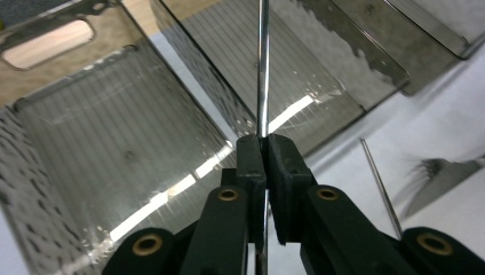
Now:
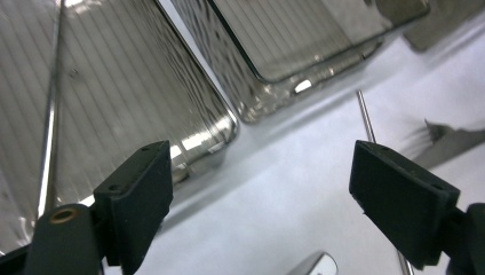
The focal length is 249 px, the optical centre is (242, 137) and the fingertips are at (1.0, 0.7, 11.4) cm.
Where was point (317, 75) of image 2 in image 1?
[328, 132]
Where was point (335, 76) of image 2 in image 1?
[343, 130]
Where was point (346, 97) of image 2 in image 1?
[351, 145]
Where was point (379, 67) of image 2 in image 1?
[377, 114]
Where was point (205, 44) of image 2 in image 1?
[231, 118]
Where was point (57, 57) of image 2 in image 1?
[113, 140]
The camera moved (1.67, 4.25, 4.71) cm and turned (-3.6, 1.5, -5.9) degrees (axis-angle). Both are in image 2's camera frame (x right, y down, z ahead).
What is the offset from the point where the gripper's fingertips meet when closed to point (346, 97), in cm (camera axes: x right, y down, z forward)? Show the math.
Match in image 1: (351, 145)
Lens distortion: small
Corrected for the turn = (351, 145) rotated by (3.6, -1.5, 5.9) degrees = (343, 140)
Shift in y = 140 - 97 = 43 px
Pixels from centre = 140 - 137 = 3 px
Depth = (focal length * move down - pixels from centre * move ahead) / shift = (249 * 4.25 - 3 * 4.71) / 43 = (1058.25 - 14.13) / 43 = 1044.12 / 43 = 24.3 cm
Right of the camera = (x - centre x) * depth / focal length = (346 - 242) * 24.3 / 249 = 10.1 cm
Down from the camera = (y - centre y) * depth / focal length = (97 - 137) * 24.3 / 249 = -3.9 cm
Offset = (right, down, depth) - fingertips = (10.1, -3.9, 24.3) - (1.0, 0.7, 11.4) = (9.1, -4.6, 12.9) cm
Would the fingertips close on that exact spot? no
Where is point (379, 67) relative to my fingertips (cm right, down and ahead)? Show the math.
Match in image 1: (377, 114)
Lens distortion: small
Corrected for the turn = (377, 114) rotated by (3.6, -1.5, 5.9) degrees = (372, 112)
Shift in y = 112 - 67 = 45 px
Pixels from centre = 112 - 137 = -25 px
Depth = (focal length * move down - pixels from centre * move ahead) / shift = (249 * 4.25 - (-25) * 4.71) / 45 = (1058.25 - (-117.75)) / 45 = 1176 / 45 = 26.1 cm
Right of the camera ≈ 14.4 cm
Down from the camera ≈ -7.5 cm
Offset = (right, down, depth) - fingertips = (14.4, -7.5, 26.1) - (1.0, 0.7, 11.4) = (13.4, -8.2, 14.7) cm
Would the fingertips close on that exact spot? no
